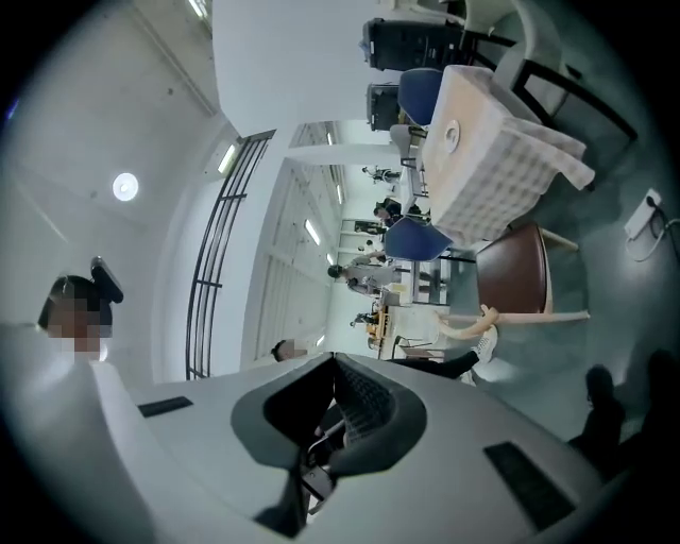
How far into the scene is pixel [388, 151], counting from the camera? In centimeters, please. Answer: roughly 190.7 cm
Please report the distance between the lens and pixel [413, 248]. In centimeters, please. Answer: roughly 128.3 cm
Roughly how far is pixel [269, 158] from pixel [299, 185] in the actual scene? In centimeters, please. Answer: roughly 122.8 cm
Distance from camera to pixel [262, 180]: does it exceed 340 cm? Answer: no
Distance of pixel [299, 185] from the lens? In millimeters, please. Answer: roughly 3401 mm
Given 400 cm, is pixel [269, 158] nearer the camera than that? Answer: yes
